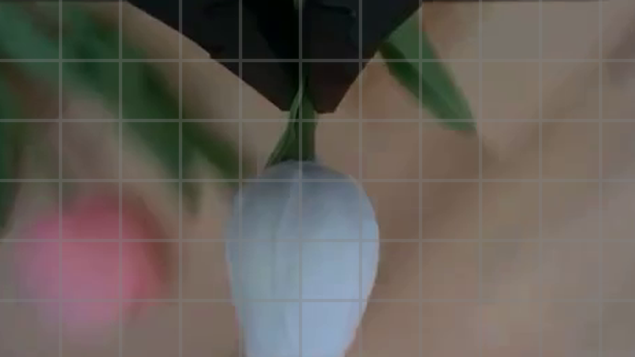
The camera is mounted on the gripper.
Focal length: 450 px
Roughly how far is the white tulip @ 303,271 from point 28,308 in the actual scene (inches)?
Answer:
5.7 inches
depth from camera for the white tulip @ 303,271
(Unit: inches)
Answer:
3.5 inches
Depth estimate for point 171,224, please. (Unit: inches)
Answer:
6.8 inches
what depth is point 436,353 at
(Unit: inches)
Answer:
7.2 inches
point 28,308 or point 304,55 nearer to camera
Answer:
point 304,55
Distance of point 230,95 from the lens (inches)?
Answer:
6.6 inches
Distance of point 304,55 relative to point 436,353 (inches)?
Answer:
6.0 inches
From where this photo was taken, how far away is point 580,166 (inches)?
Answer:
6.8 inches
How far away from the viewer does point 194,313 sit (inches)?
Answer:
7.1 inches
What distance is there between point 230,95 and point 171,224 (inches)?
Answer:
2.1 inches
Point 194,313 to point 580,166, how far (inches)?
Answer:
6.5 inches
